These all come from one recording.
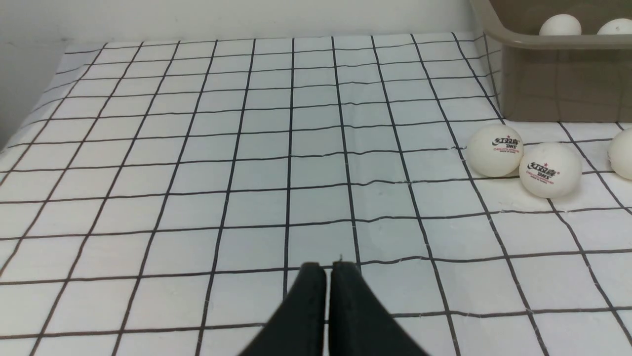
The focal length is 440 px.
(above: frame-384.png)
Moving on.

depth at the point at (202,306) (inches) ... 10.5
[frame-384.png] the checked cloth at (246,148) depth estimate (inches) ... 15.1
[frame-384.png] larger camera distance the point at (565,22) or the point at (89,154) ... point at (565,22)
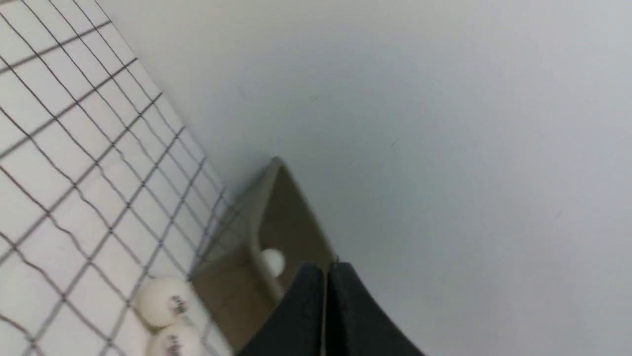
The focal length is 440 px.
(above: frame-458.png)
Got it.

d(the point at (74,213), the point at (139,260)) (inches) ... 2.8
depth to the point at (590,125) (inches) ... 21.3
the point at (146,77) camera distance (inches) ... 20.6
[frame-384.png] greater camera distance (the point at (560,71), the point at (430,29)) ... point at (430,29)
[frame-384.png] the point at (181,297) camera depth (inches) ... 10.7
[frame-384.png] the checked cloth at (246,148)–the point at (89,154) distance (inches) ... 5.3
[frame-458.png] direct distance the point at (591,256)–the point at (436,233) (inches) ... 8.6
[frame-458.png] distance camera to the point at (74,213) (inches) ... 13.1
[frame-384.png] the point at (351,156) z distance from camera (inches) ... 14.5
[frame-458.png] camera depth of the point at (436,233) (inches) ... 24.5
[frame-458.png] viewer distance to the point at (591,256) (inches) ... 24.5
